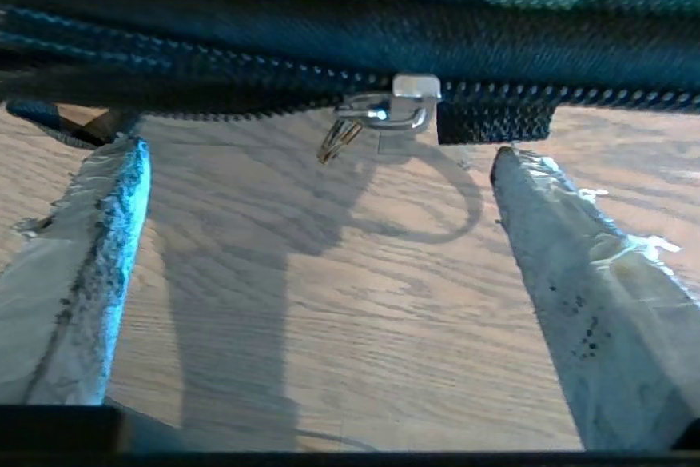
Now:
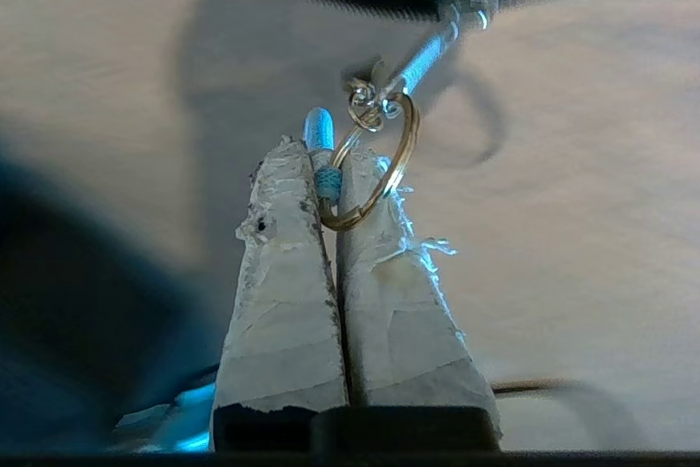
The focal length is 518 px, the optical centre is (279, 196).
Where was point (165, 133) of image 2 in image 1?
[143, 310]
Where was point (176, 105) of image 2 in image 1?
[153, 282]
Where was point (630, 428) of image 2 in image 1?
out of view
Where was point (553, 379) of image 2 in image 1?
out of view
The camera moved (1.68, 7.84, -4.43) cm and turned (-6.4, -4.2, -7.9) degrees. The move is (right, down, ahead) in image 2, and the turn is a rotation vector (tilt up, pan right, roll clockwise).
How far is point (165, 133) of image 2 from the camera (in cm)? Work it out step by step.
In image 1: (143, 310)
Lens distortion: small
Corrected for the turn = (143, 310) rotated by (6.4, 4.2, 7.9) degrees = (175, 233)
Parallax in y = 233 − 133 = 100 px
Pixels from centre = 233 − 196 = 37 px
Depth = (focal length × move down − pixels from centre × move ahead) ÷ parallax = (518 × 7.84 − 37 × (-4.43)) ÷ 100 = (4061.12 − (-163.91)) ÷ 100 = 4225.03 ÷ 100 = 42.3 cm
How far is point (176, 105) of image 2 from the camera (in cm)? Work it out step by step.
In image 1: (153, 282)
Lens distortion: small
Corrected for the turn = (153, 282) rotated by (6.4, 4.2, 7.9) degrees = (187, 208)
Parallax in y = 208 − 105 = 103 px
Pixels from centre = 208 − 196 = 12 px
Depth = (focal length × move down − pixels from centre × move ahead) ÷ parallax = (518 × 7.84 − 12 × (-4.43)) ÷ 103 = (4061.12 − (-53.16)) ÷ 103 = 4114.28 ÷ 103 = 39.9 cm
